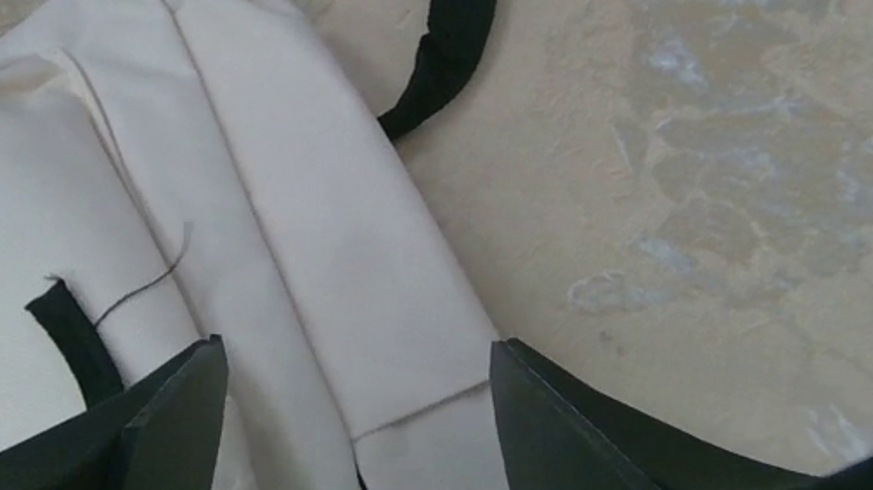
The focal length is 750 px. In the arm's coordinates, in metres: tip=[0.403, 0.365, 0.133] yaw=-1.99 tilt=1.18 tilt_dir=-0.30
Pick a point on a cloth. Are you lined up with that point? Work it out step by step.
Cloth: at (155, 130)
Going straight down, the gripper lands at: (427, 390)
Error right in the picture: about -0.080 m
Error up in the picture: about 0.081 m
Picture right, in the arm's axes = (cos(yaw), sin(yaw)) = (cos(-1.99), sin(-1.99)) = (-0.407, -0.913)
Picture up, in the arm's axes = (-sin(yaw), cos(yaw)) = (0.913, -0.407)
Move = error right * picture right + error up * picture up = -0.080 * (-0.407, -0.913) + 0.081 * (0.913, -0.407) = (0.107, 0.040) m
Target = tip + move = (0.403, 0.365) + (0.107, 0.040) = (0.510, 0.405) m
Distance to move = sqrt(0.107^2 + 0.040^2) = 0.114 m
Lined up (within 0.02 m)? 0.114 >= 0.02, so no
